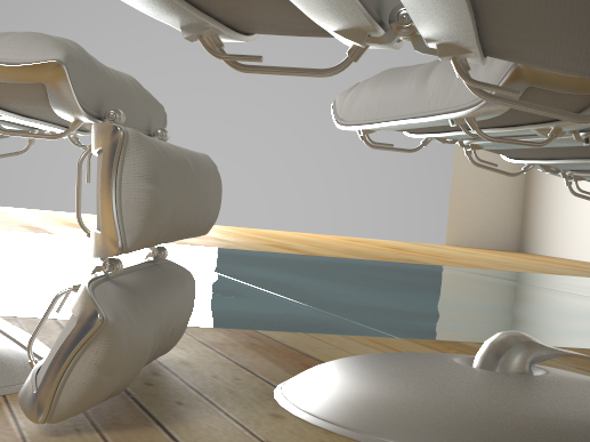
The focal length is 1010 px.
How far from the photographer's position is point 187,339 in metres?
1.65

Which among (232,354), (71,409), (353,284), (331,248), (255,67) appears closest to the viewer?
(255,67)

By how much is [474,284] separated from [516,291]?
17 cm

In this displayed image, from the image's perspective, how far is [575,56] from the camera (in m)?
0.55

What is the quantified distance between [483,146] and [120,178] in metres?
0.63

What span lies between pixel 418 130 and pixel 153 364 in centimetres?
48

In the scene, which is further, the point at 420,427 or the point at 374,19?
the point at 420,427

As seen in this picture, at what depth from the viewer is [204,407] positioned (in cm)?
116

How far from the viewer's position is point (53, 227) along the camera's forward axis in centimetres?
461

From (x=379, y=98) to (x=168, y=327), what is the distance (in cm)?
40

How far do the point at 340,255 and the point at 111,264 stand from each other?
376cm

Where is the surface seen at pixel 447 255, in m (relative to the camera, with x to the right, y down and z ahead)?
(0.89, 0.20, 6.03)

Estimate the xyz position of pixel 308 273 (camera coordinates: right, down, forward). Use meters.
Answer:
(0.04, 0.17, 3.41)

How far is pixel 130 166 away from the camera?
935 millimetres

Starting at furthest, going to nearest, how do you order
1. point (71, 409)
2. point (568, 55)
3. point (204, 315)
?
point (204, 315) > point (71, 409) > point (568, 55)

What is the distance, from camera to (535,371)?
1304mm

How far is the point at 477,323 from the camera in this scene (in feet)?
7.84

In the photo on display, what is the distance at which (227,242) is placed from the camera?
489cm

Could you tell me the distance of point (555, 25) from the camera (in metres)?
0.48

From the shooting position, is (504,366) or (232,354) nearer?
(504,366)

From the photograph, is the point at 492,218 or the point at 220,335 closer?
the point at 220,335

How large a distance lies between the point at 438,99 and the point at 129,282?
40 centimetres

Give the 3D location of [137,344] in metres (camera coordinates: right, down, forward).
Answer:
(-0.16, 0.13, 1.02)
